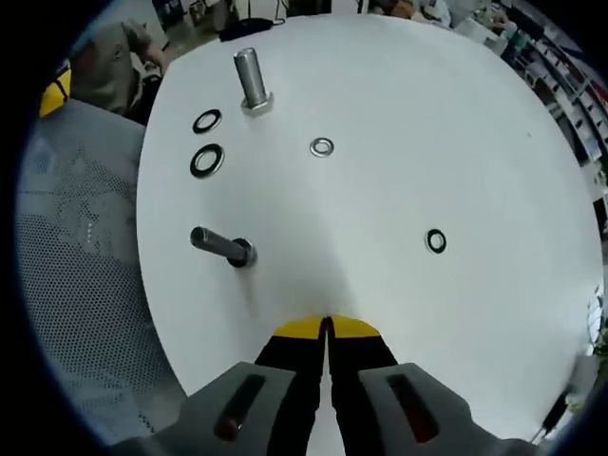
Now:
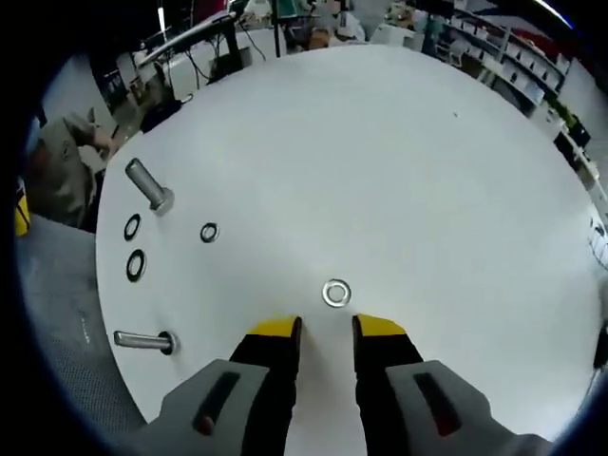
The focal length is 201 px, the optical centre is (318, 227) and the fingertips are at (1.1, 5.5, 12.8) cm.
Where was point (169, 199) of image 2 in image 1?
[269, 102]
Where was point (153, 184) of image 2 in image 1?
[258, 81]
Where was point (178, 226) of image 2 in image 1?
[277, 132]
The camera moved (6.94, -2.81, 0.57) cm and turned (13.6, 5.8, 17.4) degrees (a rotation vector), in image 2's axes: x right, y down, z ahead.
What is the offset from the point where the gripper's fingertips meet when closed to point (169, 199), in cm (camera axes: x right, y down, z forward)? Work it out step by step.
Same point in image 1: (269, 102)
Lens distortion: too large to triangulate
Depth by eye ≈ 17.3 cm
Right of the camera ≈ -16.1 cm
Down from the camera ≈ -3.0 cm
Offset = (right, down, depth) - fingertips = (-16.1, -3.0, 17.3) - (1.1, 5.5, 12.8) = (-17.2, -8.5, 4.5) cm
Would the fingertips close on that exact spot? no
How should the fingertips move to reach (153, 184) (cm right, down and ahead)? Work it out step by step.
Same point in image 1: (258, 81)
Lens distortion: too large to triangulate
Depth by eye ≈ 14.9 cm
Right of the camera ≈ -16.7 cm
Down from the camera ≈ -4.3 cm
Offset = (right, down, depth) - fingertips = (-16.7, -4.3, 14.9) - (1.1, 5.5, 12.8) = (-17.8, -9.8, 2.1) cm
Would the fingertips close on that exact spot? no
